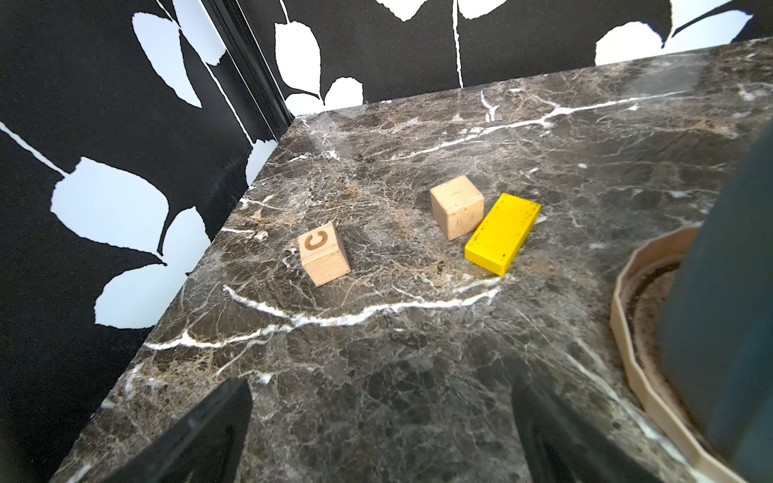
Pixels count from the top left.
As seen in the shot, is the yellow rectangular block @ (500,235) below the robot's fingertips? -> no
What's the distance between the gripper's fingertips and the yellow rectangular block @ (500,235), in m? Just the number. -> 0.132
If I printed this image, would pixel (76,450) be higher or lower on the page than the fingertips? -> lower
